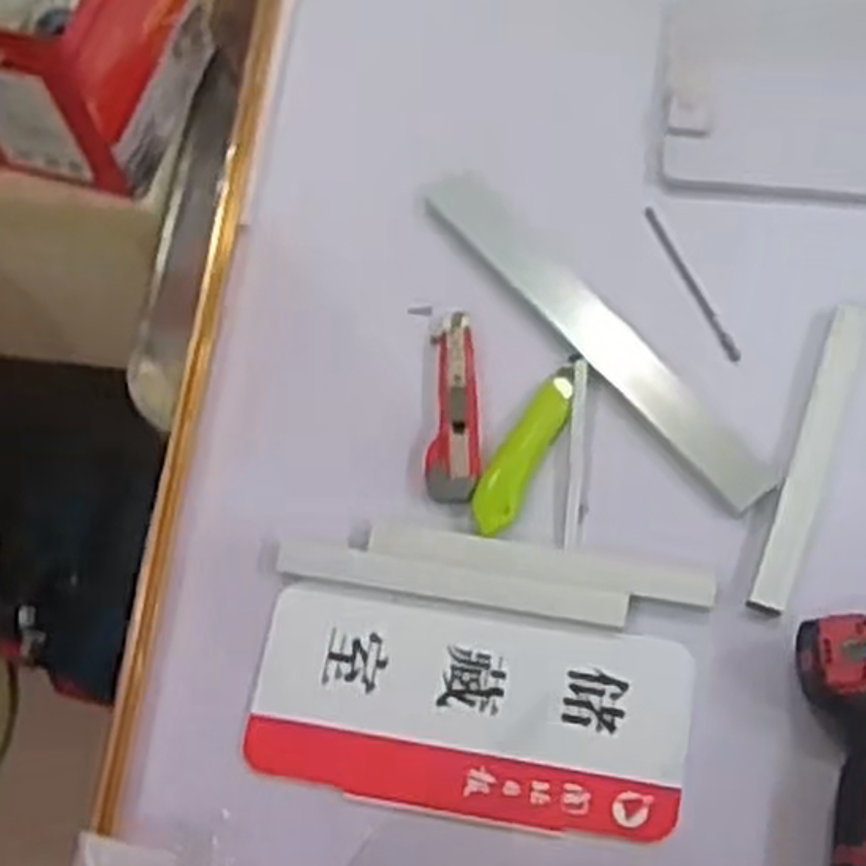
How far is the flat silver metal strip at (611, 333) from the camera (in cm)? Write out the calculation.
Edges: (438, 180), (762, 500)
True size ≈ 34.6 cm
Size in pixels = √((762 - 438)² + (500 - 180)²) = 455 px
Focal length ≈ 1170 px
Depth = focal length × true size / size in pixels = 1170 × 34.6 / 455 = 89.0 cm
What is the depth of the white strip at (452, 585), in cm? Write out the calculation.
Edges: (276, 557), (628, 614)
True size ≈ 25.3 cm
Size in pixels = √((628 - 276)² + (614 - 557)²) = 357 px
Depth = focal length × true size / size in pixels = 1170 × 25.3 / 357 = 82.9 cm
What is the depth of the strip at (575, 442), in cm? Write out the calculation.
Edges: (582, 359), (571, 548)
True size ≈ 13.9 cm
Size in pixels = √((582 - 571)² + (548 - 359)²) = 189 px
Depth = focal length × true size / size in pixels = 1170 × 13.9 / 189 = 86.0 cm
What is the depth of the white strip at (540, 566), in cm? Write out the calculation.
Edges: (366, 533), (716, 593)
True size ≈ 25.2 cm
Size in pixels = √((716 - 366)² + (593 - 533)²) = 355 px
Depth = focal length × true size / size in pixels = 1170 × 25.2 / 355 = 83.1 cm
